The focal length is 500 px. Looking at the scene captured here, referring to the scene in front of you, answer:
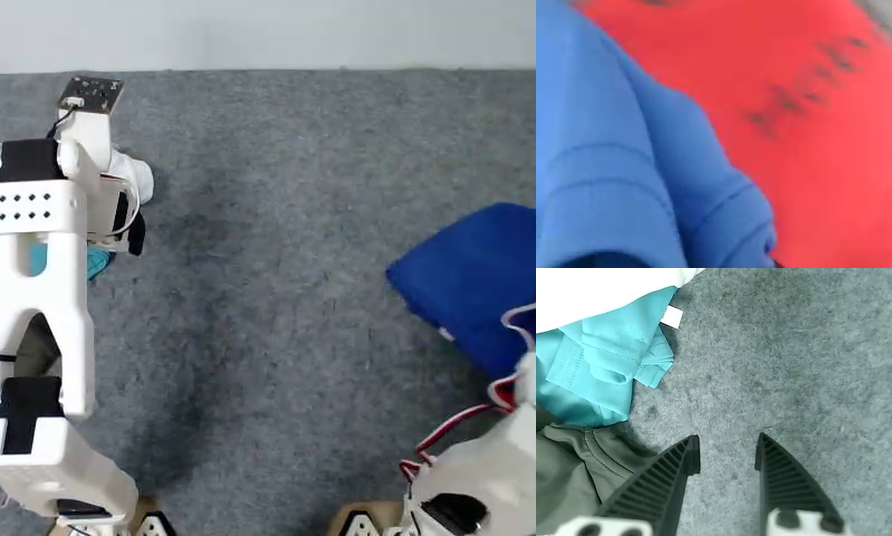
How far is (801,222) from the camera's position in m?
0.185

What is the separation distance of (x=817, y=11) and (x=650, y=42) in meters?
0.062

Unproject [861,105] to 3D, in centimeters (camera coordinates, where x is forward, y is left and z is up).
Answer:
(18.5, -5.4, 1.0)

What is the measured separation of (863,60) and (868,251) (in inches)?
2.79

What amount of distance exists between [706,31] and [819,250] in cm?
9.1

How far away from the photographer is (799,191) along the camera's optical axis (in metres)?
0.185

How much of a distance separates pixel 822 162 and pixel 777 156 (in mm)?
17

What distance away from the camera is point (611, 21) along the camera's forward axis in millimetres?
189

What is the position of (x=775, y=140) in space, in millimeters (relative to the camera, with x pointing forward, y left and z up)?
(186, -23, -2)

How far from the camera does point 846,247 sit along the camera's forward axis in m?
0.184

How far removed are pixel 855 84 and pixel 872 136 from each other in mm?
20

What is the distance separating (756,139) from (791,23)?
0.044 metres

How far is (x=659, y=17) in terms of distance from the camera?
7.38 inches

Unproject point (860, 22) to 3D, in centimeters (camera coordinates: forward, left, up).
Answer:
(18.7, -5.4, 4.1)

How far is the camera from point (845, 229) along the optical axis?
184 mm

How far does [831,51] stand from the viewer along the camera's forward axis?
0.185 m

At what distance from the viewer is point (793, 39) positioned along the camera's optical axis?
18.5cm

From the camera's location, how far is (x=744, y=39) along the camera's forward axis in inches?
7.32
